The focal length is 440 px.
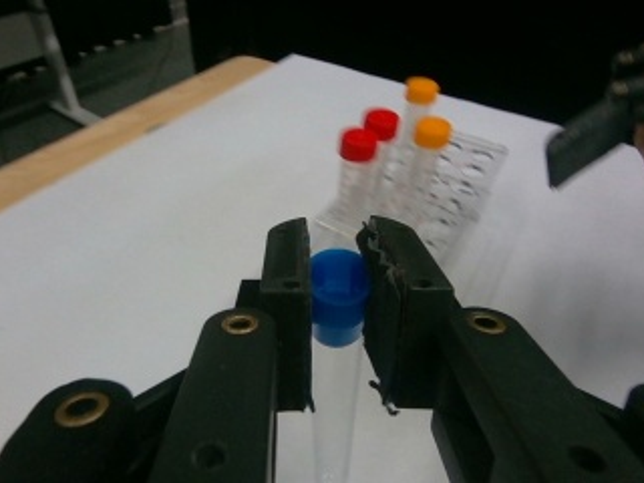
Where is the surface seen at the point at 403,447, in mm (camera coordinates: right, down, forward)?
(44, 113, 240)

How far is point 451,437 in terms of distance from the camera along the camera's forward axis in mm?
73

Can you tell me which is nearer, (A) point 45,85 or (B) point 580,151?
(B) point 580,151

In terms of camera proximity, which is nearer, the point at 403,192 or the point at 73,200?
the point at 403,192

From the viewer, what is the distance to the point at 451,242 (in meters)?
0.26

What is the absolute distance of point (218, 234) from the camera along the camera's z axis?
1.166 feet

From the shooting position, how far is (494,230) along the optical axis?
38.0 centimetres

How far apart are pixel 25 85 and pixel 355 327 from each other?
7.618ft

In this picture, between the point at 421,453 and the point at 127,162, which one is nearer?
the point at 421,453

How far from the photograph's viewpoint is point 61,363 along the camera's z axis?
0.854 ft

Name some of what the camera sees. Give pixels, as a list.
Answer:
- clear tube [337, 292]
- clear plastic rack [461, 172]

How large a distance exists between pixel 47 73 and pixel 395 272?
241.2cm

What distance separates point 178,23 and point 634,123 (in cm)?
280.1

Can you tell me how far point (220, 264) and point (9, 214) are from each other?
19.5cm

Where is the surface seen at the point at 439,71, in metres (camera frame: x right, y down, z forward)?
(0.250, -0.364, 0.949)

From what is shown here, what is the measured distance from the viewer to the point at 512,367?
0.06m

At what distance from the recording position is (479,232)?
378mm

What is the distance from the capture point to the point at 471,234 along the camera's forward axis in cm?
37.6
